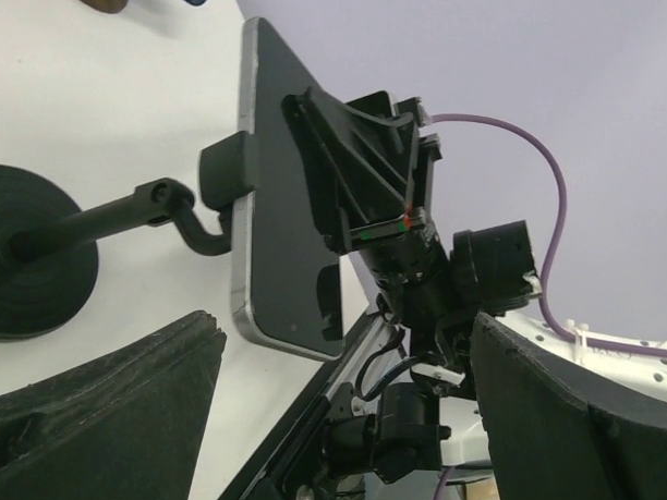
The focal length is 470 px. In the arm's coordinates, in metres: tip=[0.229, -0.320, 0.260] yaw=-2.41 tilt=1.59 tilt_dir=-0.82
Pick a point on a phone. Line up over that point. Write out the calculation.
Phone: at (286, 288)
Spot straight below the gripper: (270, 343)
Error right in the image: about 0.004 m
Error up in the image: about 0.026 m
Image right, in the arm's axes = (cos(yaw), sin(yaw)) = (cos(-2.41), sin(-2.41)) = (-0.744, -0.668)
Image up, in the arm's axes = (-sin(yaw), cos(yaw)) = (0.668, -0.744)
Move = error right * image right + error up * image up = 0.004 * (-0.744, -0.668) + 0.026 * (0.668, -0.744) = (0.014, -0.022) m
Goal = tip + move = (0.229, -0.320) + (0.014, -0.022) = (0.243, -0.342) m
Distance to move = sqrt(0.014^2 + (-0.022)^2) = 0.026 m
Lined up already (within 0.02 m)? 0.026 >= 0.02, so no
